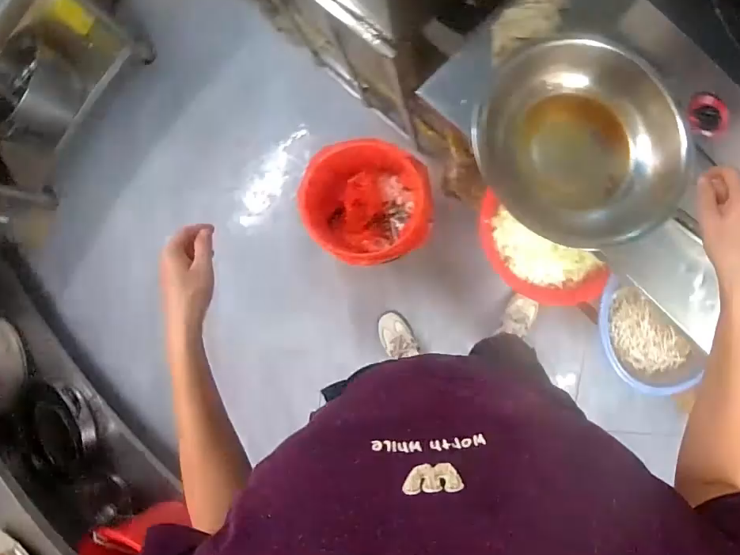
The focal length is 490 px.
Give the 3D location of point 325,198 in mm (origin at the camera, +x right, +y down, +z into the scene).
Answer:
(-112, -188, 1177)

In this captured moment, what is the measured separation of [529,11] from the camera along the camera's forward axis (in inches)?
21.42

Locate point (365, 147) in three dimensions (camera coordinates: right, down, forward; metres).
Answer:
(-0.016, -0.298, 1.103)

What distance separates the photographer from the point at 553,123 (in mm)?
608

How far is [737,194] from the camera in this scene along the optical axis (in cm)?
34.5

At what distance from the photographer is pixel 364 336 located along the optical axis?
4.764 ft

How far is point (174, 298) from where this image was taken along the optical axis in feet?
1.549

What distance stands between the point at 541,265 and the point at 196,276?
0.766m

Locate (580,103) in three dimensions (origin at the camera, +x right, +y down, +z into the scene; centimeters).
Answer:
(28.5, -24.5, 60.2)

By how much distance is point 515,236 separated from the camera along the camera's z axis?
999mm

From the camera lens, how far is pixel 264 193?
154.4 cm

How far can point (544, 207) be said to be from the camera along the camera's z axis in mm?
608

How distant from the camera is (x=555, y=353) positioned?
4.511 ft
